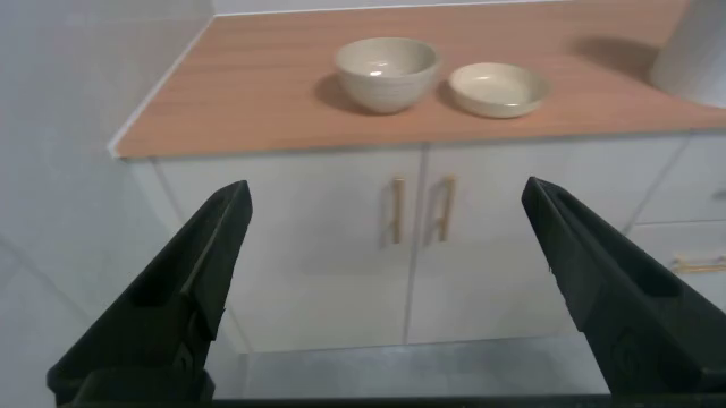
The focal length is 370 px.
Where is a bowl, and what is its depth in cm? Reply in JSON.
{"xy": [387, 64], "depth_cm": 55.3}
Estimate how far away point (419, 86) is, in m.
0.465
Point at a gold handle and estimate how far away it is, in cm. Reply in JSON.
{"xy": [449, 181], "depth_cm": 55.6}
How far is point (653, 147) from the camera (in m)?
0.542
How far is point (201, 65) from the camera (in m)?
0.623
